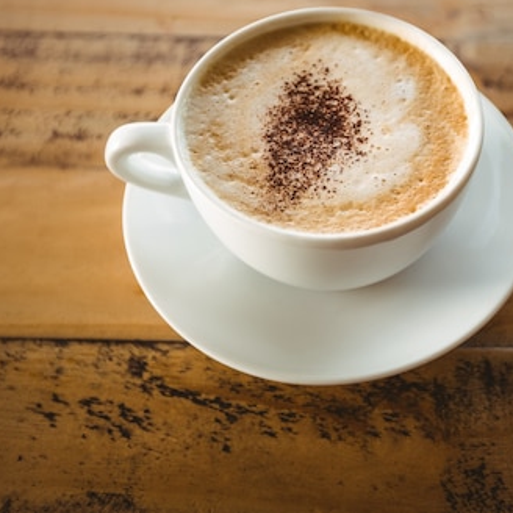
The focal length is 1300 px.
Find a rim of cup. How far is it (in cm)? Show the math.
Pixel: (369, 22)
Edges: (175, 110), (482, 132)
Span in the image = √((482 - 175)² + (132 - 110)²) = 308 px
Real span ≈ 10.8 cm
Depth = focal length × real span / span in the image = 1300 × 10.8 / 308 = 45.6 cm
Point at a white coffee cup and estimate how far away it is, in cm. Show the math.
Pixel: (280, 243)
Edges: (108, 165), (465, 183)
Span in the image = √((465 - 108)² + (183 - 165)²) = 357 px
Real span ≈ 11.6 cm
Depth = focal length × real span / span in the image = 1300 × 11.6 / 357 = 42.2 cm
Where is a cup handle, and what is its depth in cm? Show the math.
Pixel: (144, 157)
Edges: (113, 130), (186, 194)
Span in the image = √((186 - 113)² + (194 - 130)²) = 97 px
Real span ≈ 3.2 cm
Depth = focal length × real span / span in the image = 1300 × 3.2 / 97 = 42.9 cm
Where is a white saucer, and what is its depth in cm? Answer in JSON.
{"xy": [341, 318], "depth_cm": 43.0}
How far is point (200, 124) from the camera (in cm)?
44.7
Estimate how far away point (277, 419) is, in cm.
42.9
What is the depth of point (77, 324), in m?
0.45
